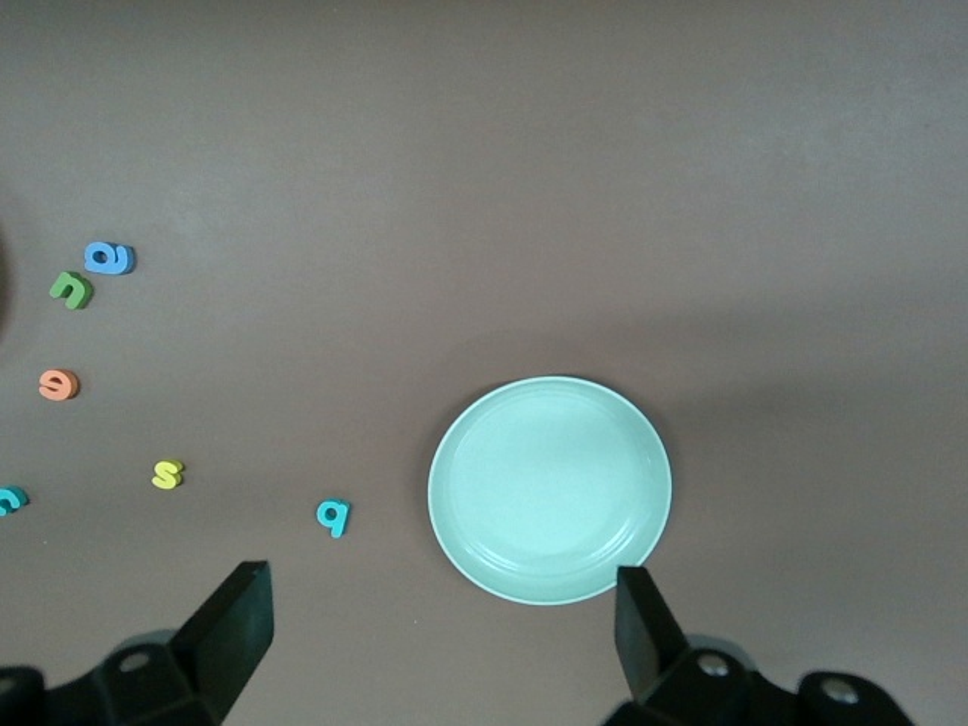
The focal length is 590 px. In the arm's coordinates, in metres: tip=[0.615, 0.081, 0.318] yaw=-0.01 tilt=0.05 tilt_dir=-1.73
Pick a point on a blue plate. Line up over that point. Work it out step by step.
Blue plate: pixel (549, 492)
Going straight down, the gripper lands at: (473, 373)
Offset right in the picture ~ 0.062 m
Offset up in the picture ~ -0.103 m
Picture right, in the arm's axes = (cos(yaw), sin(yaw)) = (cos(-0.01), sin(-0.01)) = (1.000, -0.010)
Picture up, in the arm's axes = (-sin(yaw), cos(yaw)) = (0.010, 1.000)
Move = offset right * picture right + offset up * picture up = 0.062 * (1.000, -0.010) + (-0.103) * (0.010, 1.000) = (0.061, -0.104) m
Target = tip + move = (0.615, 0.081) + (0.061, -0.104) = (0.676, -0.023) m
Distance to move = sqrt(0.061**2 + (-0.104)**2) = 0.121 m
Lined up before the move (within 0.02 m)? 0.121 >= 0.02, so no
